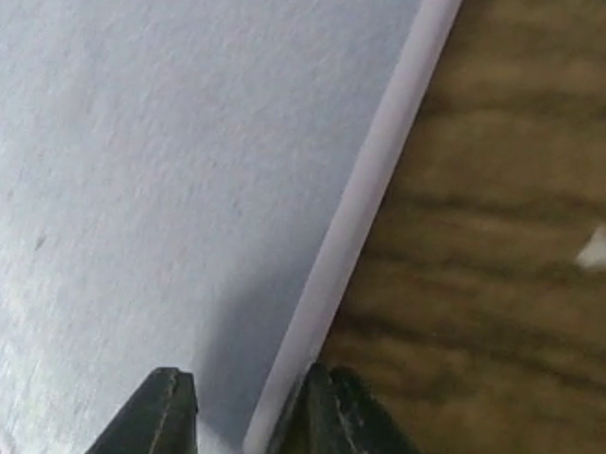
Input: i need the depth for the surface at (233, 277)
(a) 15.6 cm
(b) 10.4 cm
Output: b
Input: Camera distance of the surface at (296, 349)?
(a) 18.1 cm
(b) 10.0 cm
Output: b
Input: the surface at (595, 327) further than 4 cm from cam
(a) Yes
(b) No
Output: a
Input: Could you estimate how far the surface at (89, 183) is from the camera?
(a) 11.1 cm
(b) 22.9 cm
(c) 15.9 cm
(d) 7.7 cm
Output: a
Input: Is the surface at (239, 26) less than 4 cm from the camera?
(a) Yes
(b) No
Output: b
